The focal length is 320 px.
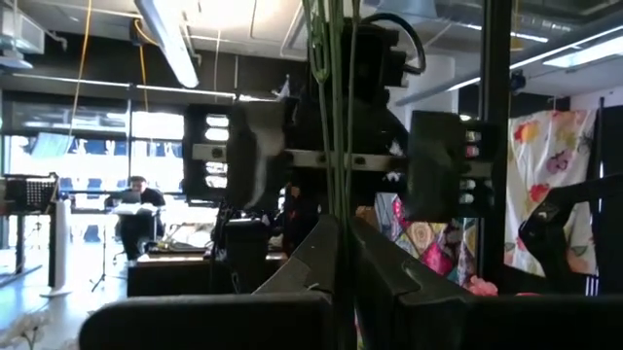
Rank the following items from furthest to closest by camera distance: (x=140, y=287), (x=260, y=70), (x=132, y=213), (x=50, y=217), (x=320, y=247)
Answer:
(x=260, y=70)
(x=132, y=213)
(x=50, y=217)
(x=140, y=287)
(x=320, y=247)

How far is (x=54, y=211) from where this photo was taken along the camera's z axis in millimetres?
3148

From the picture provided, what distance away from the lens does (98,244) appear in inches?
138.28

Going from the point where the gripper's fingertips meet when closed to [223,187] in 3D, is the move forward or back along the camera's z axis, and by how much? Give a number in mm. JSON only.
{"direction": "forward", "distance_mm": 76}

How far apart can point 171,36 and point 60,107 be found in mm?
2446

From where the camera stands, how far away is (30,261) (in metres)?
3.521

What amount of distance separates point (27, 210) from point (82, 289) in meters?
0.965

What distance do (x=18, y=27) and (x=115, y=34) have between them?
0.905m

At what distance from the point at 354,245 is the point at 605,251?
91.30 inches

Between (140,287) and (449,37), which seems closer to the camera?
(140,287)

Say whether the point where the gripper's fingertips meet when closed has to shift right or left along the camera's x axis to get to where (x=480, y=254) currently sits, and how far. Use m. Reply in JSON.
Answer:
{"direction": "right", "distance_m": 0.251}

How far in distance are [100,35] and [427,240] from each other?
4.600 metres

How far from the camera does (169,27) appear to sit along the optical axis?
7.355 feet

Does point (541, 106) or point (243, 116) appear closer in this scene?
point (243, 116)

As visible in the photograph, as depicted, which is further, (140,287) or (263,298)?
(140,287)

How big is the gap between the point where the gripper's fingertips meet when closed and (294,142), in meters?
0.088

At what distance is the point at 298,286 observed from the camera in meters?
0.061

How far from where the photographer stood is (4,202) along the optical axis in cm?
308.7

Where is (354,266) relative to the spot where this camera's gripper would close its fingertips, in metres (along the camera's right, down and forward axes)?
(0.001, 0.006, -0.021)

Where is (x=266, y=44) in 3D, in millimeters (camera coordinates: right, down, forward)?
(-629, -1739, 4078)

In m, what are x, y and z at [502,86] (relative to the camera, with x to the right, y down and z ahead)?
(0.290, -0.142, 0.481)

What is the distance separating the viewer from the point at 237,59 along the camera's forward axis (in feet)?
14.442

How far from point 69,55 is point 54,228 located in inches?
86.90

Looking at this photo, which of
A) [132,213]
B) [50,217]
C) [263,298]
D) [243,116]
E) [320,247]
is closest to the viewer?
[263,298]

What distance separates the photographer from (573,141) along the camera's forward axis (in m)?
1.863

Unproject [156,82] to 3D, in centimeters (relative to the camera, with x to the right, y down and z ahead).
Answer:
(-207.5, -125.7, 410.0)

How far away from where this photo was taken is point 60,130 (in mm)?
3732
